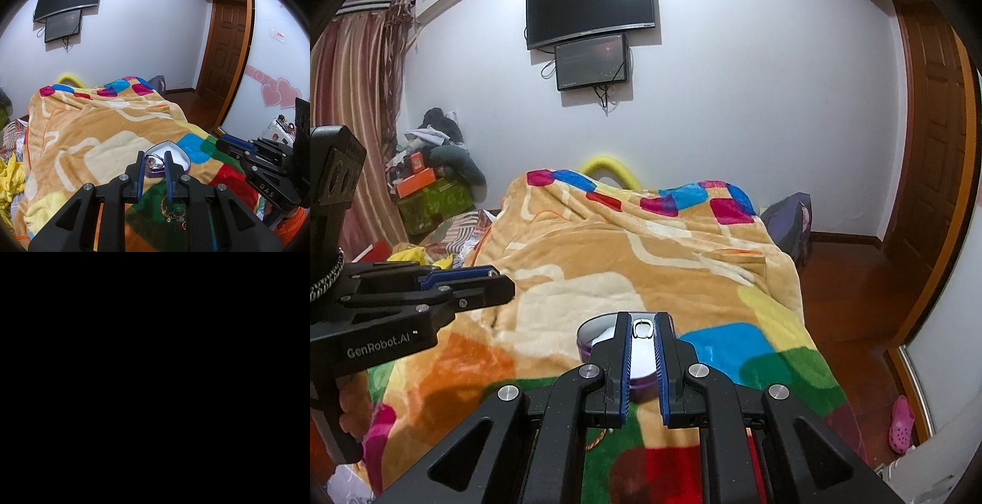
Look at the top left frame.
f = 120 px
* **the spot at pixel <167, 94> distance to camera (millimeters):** 1965
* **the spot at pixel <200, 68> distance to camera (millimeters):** 1858
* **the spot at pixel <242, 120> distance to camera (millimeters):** 950
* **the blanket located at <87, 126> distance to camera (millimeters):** 299
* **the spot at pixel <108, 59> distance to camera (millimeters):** 1134
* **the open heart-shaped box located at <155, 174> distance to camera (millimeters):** 223
